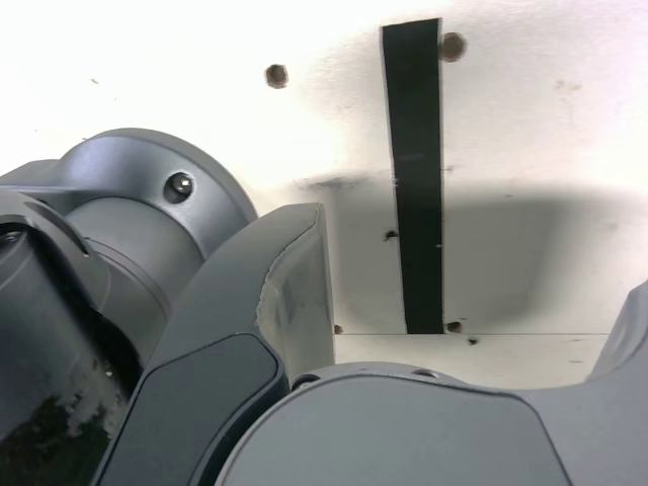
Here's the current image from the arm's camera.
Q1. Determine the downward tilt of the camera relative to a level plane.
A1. About 55°

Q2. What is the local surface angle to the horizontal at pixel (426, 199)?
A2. About 0°

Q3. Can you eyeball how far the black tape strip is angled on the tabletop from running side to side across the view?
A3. About 80°

